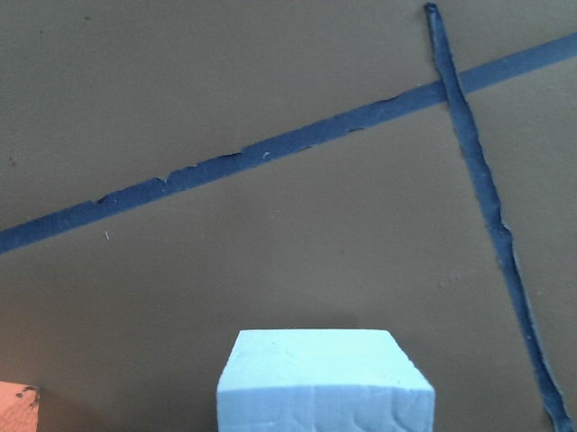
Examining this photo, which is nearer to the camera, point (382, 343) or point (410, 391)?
point (410, 391)

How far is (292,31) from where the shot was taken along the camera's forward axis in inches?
7.27

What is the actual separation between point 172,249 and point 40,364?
7.9 centimetres

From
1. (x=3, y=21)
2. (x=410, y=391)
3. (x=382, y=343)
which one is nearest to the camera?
(x=410, y=391)

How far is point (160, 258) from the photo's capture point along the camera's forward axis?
187 millimetres

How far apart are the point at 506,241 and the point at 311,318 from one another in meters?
0.09

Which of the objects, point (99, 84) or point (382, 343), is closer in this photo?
point (382, 343)

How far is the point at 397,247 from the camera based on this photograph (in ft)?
0.61

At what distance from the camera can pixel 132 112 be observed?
18.5cm

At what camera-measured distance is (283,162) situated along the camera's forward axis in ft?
0.61

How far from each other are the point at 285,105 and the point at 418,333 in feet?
0.39

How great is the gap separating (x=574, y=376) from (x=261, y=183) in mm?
167

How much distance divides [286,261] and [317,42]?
0.10 meters

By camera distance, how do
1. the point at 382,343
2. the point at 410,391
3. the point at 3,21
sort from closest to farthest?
1. the point at 410,391
2. the point at 382,343
3. the point at 3,21

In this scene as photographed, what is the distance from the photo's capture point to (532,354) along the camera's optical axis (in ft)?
0.62

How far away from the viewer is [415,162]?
7.33 inches

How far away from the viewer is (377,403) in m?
0.12

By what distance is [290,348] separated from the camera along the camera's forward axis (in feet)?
0.48

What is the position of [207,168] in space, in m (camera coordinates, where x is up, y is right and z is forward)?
(0.022, -0.036, 0.186)

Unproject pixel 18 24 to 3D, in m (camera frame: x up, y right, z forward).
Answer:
(0.086, -0.120, 0.184)

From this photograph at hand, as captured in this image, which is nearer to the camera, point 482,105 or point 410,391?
point 410,391

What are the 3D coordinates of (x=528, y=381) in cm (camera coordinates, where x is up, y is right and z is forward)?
(-7.4, 10.8, 18.9)

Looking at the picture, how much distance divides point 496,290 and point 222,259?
123 mm
